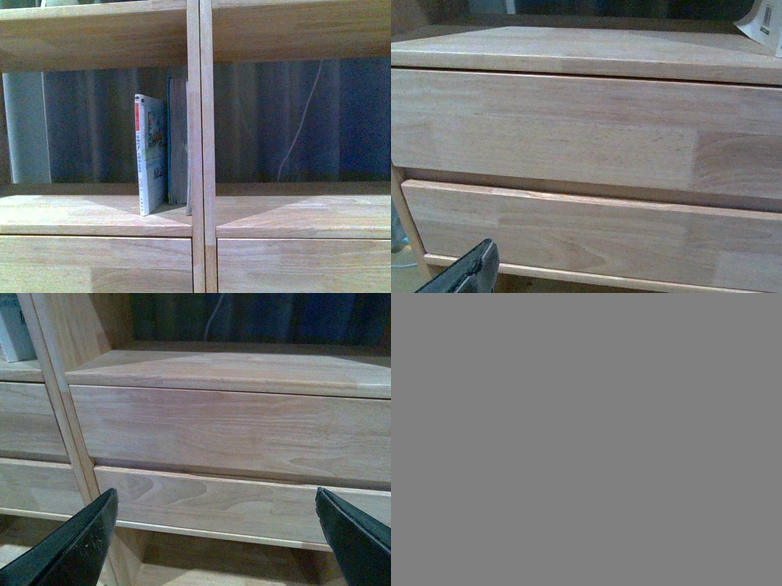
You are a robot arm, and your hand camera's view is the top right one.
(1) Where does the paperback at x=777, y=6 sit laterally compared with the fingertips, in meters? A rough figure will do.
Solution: right by 0.17 m
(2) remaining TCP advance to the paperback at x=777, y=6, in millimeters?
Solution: 347 mm
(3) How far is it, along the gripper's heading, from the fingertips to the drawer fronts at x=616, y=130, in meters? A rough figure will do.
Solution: 0.29 m
